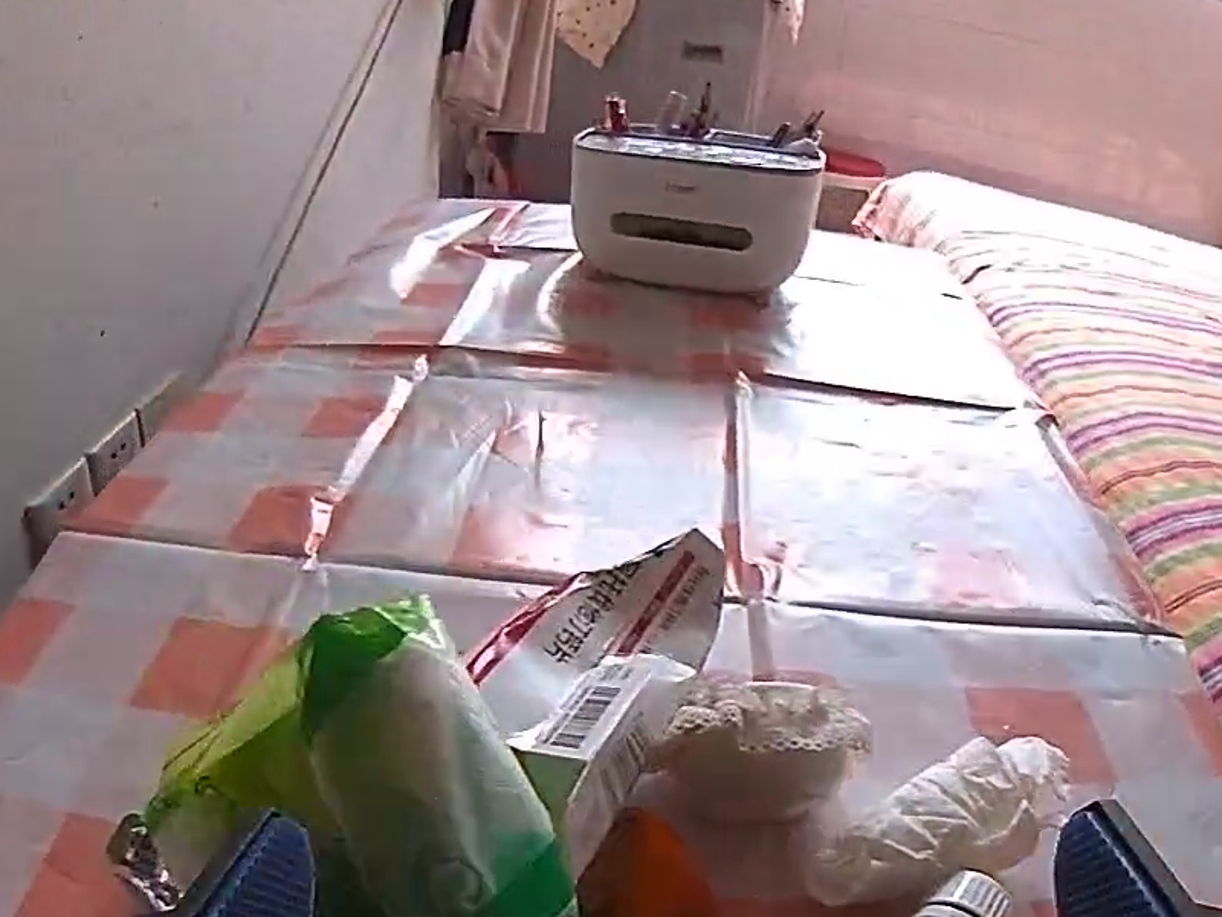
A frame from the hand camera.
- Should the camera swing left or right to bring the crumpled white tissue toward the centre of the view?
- right
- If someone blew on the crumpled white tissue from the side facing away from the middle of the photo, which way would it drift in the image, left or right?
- left
